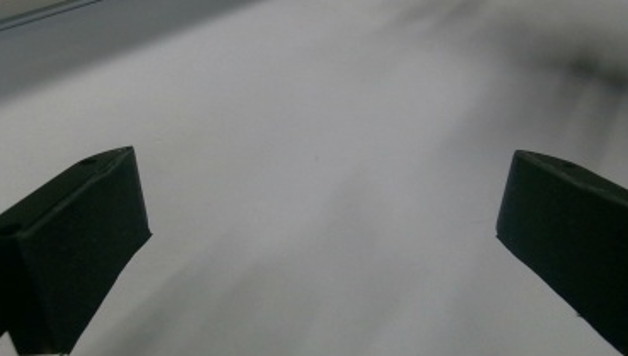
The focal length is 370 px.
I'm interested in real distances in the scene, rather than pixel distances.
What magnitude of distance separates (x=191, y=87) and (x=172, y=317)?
0.346ft

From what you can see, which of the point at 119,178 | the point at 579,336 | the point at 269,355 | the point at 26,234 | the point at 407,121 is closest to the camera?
the point at 26,234

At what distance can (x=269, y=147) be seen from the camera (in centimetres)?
16.3

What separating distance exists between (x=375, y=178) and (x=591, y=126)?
154 mm

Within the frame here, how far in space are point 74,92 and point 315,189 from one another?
11.4cm

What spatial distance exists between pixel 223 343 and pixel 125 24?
167mm

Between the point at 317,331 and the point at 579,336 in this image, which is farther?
the point at 579,336

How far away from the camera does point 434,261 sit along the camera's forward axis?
5.89 inches

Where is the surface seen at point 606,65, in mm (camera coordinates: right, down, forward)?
(212, -82, 274)

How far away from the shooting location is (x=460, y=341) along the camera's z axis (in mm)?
134

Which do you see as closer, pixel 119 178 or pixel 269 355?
pixel 119 178

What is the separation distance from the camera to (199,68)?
18.1 centimetres

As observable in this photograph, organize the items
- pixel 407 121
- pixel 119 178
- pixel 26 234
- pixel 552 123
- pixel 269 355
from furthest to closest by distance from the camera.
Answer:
1. pixel 552 123
2. pixel 407 121
3. pixel 269 355
4. pixel 119 178
5. pixel 26 234

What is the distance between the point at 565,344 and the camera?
0.465 ft

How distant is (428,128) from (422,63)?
5.4cm

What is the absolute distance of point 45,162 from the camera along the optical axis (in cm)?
13.5

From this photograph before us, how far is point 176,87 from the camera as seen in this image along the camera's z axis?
17.1 centimetres

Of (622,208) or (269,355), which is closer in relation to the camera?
(622,208)

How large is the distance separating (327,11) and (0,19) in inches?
6.83

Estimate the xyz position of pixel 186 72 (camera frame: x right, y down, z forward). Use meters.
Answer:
(-0.063, -0.052, 0.178)

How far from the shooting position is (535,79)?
24.3cm

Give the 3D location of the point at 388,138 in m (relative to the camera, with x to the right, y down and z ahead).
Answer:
(0.036, -0.019, 0.183)

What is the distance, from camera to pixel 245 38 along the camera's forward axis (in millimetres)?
203
